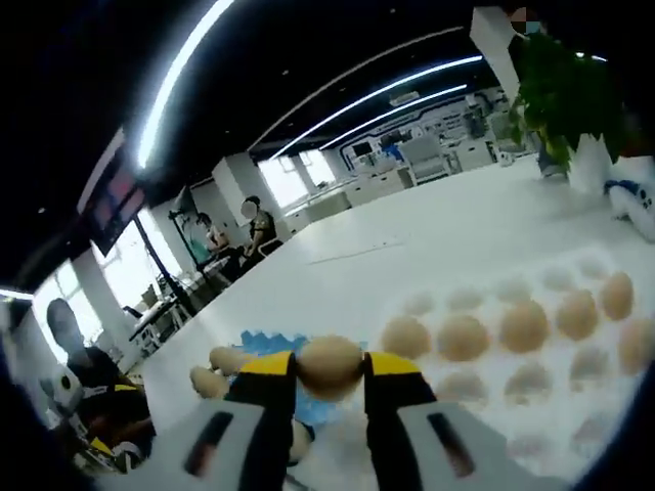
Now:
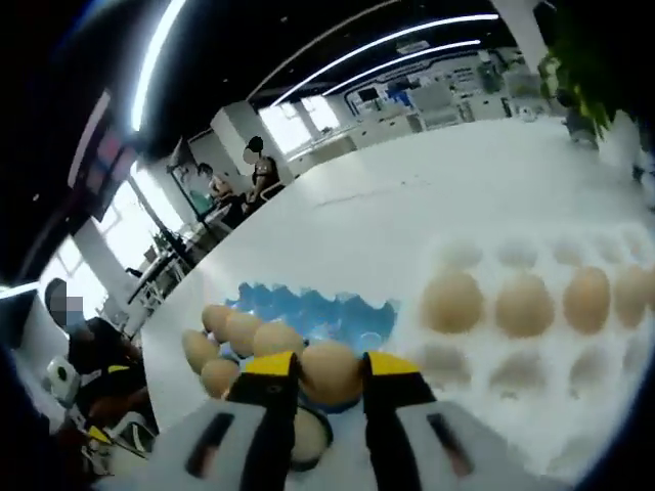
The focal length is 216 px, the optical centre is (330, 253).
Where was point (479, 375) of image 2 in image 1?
hidden
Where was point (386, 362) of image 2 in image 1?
on the gripper
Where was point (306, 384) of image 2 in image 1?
on the gripper
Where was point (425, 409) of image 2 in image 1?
on the gripper
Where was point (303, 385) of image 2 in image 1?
on the gripper
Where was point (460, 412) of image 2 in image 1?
on the gripper
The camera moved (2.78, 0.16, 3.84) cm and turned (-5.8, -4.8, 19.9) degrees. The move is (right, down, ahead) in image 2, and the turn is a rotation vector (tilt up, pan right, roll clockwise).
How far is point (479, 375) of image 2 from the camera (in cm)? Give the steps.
In image 1: hidden, so can't triangulate
Depth by eye ≈ 10.4 cm
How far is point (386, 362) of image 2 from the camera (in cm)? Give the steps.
In image 1: it moves with the camera, so can't triangulate
Depth by eye ≈ 9.4 cm
